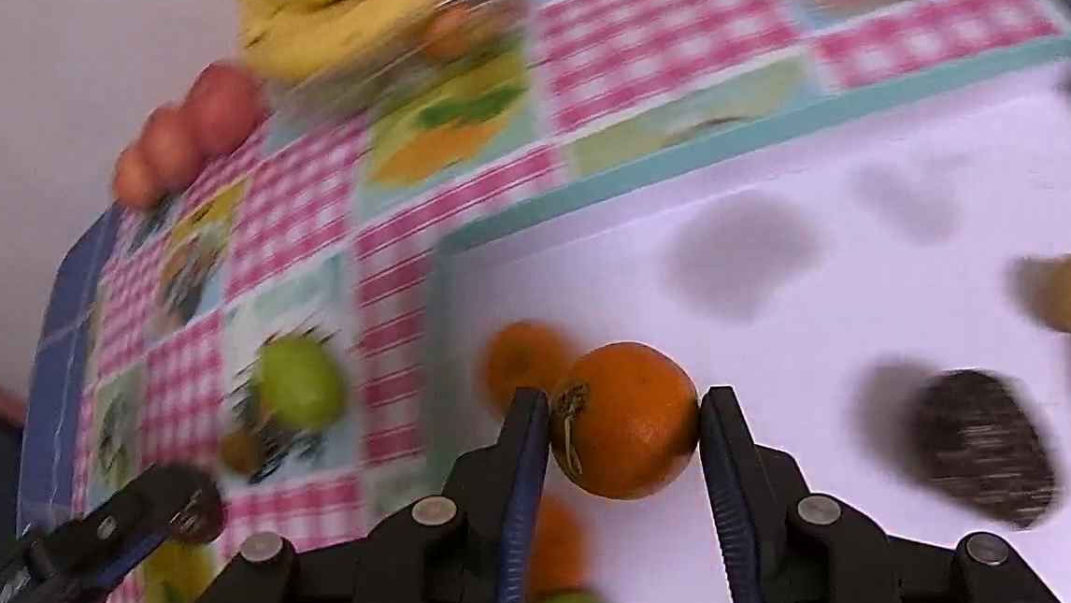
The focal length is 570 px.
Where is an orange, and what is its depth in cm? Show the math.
Pixel: (622, 422)
Opposite edges: (623, 342), (623, 498)
Apparent size = 498 − 342 = 156 px
Physical size ≈ 3.2 cm
Depth = focal length × physical size / apparent size = 570 × 3.2 / 156 = 11.7 cm
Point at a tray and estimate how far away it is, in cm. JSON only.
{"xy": [846, 249], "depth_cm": 19.3}
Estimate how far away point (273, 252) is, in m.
0.306
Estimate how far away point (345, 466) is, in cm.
22.8
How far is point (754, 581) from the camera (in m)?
0.066
